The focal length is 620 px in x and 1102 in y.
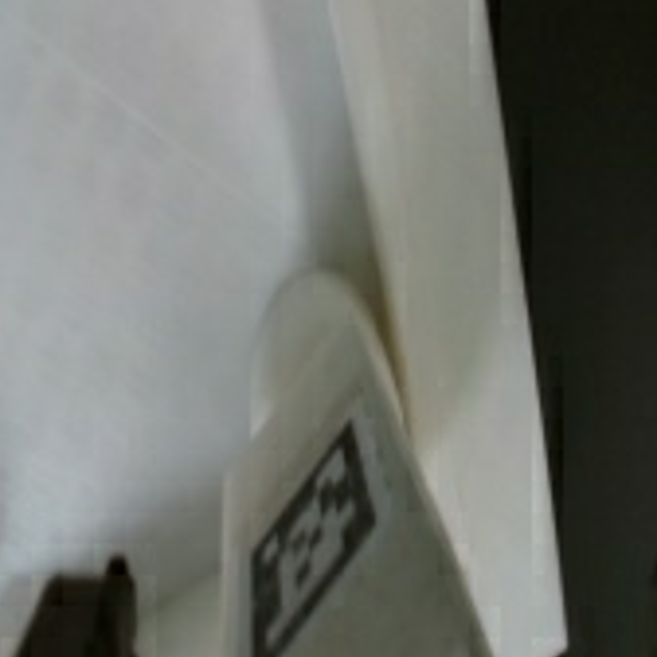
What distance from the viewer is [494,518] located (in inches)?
5.44

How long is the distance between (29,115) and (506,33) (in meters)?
0.109

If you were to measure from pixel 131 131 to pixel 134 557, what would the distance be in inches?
2.37

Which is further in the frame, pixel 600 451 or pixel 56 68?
pixel 600 451

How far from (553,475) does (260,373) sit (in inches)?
3.30

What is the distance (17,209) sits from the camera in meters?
0.141

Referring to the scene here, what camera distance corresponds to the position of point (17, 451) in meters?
0.151

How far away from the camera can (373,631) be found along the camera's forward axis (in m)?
0.075

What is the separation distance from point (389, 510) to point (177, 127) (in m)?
0.081

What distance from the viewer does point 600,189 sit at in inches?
6.13

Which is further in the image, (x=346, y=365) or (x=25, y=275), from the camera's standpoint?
(x=25, y=275)

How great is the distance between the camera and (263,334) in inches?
5.75

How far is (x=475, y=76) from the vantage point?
0.119 meters

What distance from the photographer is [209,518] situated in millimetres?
158

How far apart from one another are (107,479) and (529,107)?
0.116 metres

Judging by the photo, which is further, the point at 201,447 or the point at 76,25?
the point at 201,447

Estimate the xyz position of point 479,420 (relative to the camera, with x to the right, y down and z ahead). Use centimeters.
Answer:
(3.3, 1.1, 13.3)

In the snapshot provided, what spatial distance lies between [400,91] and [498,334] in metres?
0.036

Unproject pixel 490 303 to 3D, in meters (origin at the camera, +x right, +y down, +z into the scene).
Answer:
(0.034, -0.003, 0.128)

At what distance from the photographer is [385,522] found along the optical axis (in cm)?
8.3

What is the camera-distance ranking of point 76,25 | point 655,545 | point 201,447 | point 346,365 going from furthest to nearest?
point 655,545
point 201,447
point 76,25
point 346,365

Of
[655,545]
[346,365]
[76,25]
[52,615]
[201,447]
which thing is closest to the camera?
[52,615]

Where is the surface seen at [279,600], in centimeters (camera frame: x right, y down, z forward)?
(-0.7, 2.2, 9.0)
